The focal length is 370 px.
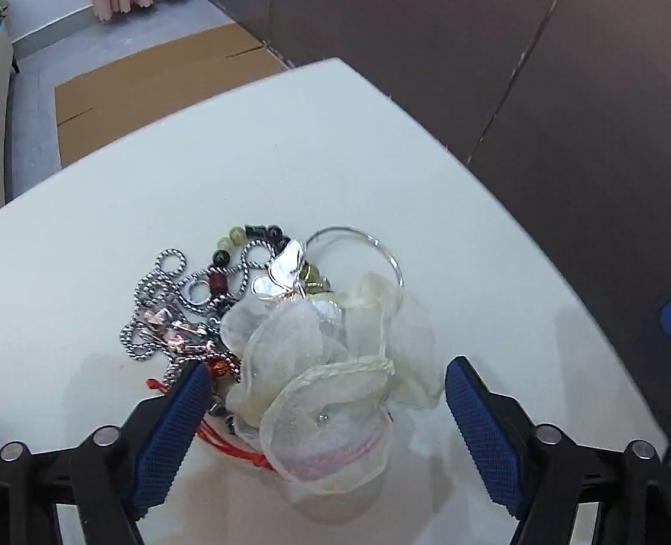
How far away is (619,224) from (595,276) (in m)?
0.107

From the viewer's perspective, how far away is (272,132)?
202mm

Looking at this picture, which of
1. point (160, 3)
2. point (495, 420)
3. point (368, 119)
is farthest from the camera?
point (160, 3)

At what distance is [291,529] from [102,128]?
3.265 ft

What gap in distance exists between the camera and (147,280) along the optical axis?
152 millimetres

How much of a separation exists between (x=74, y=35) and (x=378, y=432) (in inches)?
68.63

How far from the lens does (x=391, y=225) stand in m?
0.183

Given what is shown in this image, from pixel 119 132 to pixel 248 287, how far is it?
0.866m

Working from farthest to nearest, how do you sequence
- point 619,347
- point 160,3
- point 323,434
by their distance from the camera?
1. point 160,3
2. point 619,347
3. point 323,434

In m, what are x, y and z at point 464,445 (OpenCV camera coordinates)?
(0.057, 0.076, 0.140)

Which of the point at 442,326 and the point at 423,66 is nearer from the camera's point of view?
the point at 442,326

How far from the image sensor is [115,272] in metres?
0.150

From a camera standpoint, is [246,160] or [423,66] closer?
[246,160]

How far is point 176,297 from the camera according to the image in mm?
150

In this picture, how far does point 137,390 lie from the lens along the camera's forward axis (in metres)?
0.130

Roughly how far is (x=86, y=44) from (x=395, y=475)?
159.0cm

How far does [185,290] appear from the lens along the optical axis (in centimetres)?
15.2

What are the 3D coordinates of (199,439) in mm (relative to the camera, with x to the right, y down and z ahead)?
(-53, 67, 127)

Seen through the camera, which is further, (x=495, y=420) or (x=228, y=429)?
(x=228, y=429)

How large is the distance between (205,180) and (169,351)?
0.091 metres

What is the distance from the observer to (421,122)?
67.1 centimetres

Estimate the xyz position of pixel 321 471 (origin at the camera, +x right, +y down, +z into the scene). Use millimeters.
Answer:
(-4, 67, 110)

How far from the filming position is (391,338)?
0.124 meters
